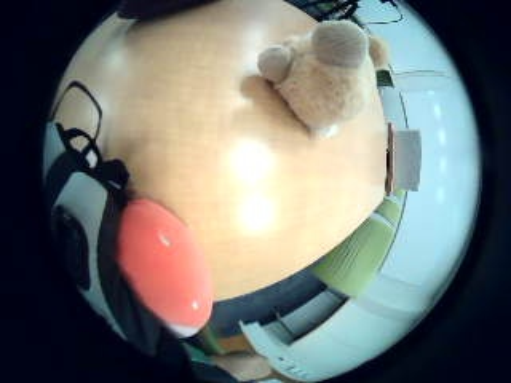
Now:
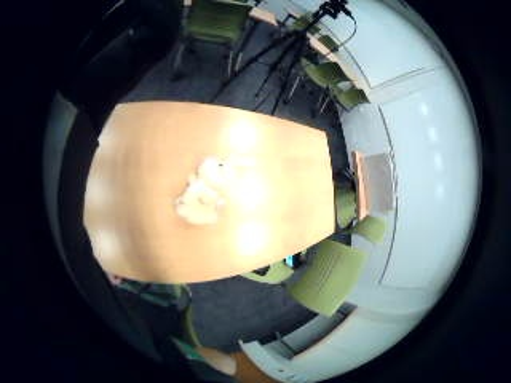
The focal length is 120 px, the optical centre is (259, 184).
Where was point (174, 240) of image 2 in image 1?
[231, 150]
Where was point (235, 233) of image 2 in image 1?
[344, 162]
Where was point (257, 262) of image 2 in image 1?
[349, 221]
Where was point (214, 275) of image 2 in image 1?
[302, 253]
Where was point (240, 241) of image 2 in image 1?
[345, 180]
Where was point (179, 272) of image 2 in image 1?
[227, 263]
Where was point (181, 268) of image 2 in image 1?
[234, 253]
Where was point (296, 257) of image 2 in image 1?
hidden
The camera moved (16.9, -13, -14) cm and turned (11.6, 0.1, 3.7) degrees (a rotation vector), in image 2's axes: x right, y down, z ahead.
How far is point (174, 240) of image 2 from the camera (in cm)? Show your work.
Match in image 1: (231, 150)
Lens distortion: too large to triangulate
Depth ≈ 21.6 cm
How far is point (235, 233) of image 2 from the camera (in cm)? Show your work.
Match in image 1: (344, 162)
Lens distortion: too large to triangulate
Depth ≈ 28.1 cm
